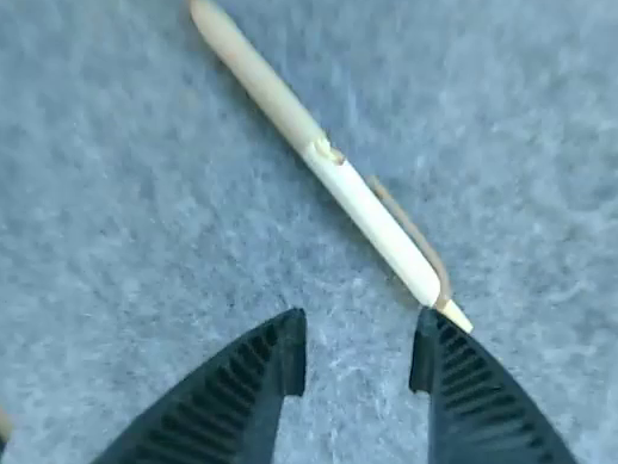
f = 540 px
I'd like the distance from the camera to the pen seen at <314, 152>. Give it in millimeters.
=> about 171 millimeters
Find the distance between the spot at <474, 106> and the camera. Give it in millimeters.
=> about 176 millimeters
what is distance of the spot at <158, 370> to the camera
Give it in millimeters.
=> about 178 millimeters
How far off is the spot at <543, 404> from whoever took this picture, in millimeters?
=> about 166 millimeters
